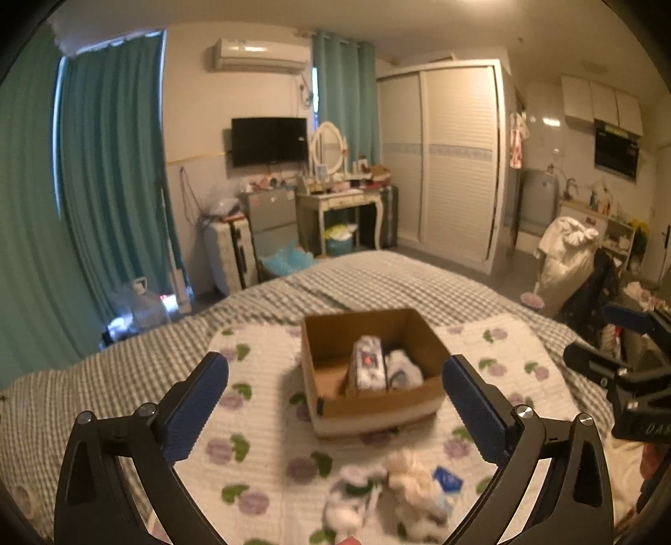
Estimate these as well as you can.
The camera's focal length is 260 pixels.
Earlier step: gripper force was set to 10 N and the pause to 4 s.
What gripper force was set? The gripper force was set to 10 N.
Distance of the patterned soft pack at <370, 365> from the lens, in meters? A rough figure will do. 0.37 m
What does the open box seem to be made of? It seems to be made of brown cardboard.
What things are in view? Bed, open box, curtains, wardrobe, dressing table, oval mirror, screens, air conditioner, suitcase, gripper jaws.
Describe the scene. A gripper is held over a bed with a checked cover and a floral quilt, where an open box sits with a few items inside. Some soft, pale items and a small blue one lie in front of the box. Behind the bed are teal curtains, a dressing table, a white wardrobe and a wall-mounted air conditioner.
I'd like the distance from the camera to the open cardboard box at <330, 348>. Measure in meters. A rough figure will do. 0.47 m
